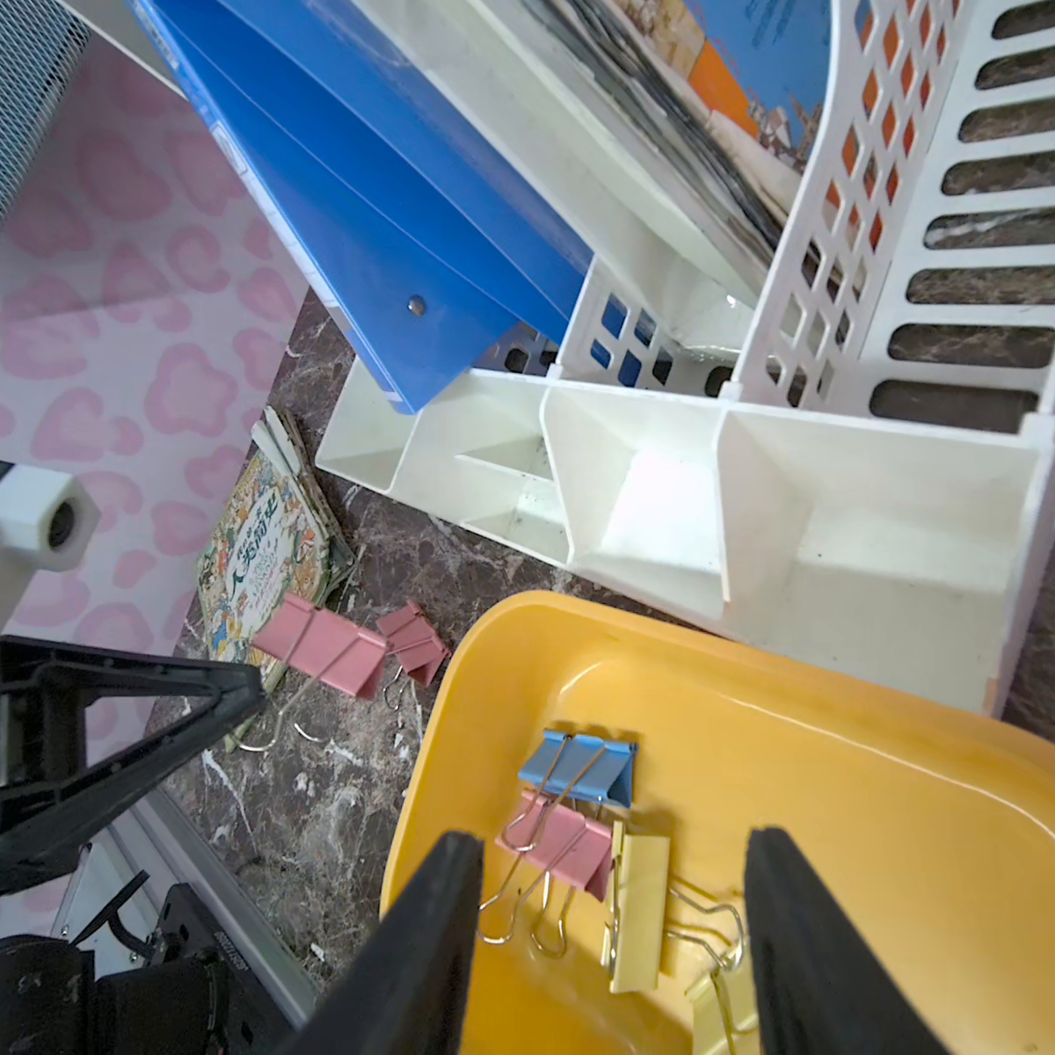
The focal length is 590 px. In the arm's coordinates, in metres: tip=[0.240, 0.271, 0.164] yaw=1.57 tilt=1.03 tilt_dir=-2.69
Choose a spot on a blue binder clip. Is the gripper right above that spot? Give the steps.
Blue binder clip: pixel (583, 767)
Going straight down, the gripper lands at: (856, 839)
Gap right in the image ~ -0.109 m
Gap up in the image ~ 0.025 m
Image right, in the arm's axes = (cos(yaw), sin(yaw)) = (cos(1.57), sin(1.57)) = (0.001, 1.000)
Image up, in the arm's axes = (-sin(yaw), cos(yaw)) = (-1.000, 0.001)
Move = gap right * image right + gap up * image up = -0.109 * (0.001, 1.000) + 0.025 * (-1.000, 0.001) = (-0.025, -0.109) m
Goal = tip + move = (0.240, 0.271) + (-0.025, -0.109) = (0.215, 0.162) m
Distance to move = sqrt((-0.025)**2 + (-0.109)**2) = 0.112 m
Lined up (within 0.02 m)? 0.112 >= 0.02, so no
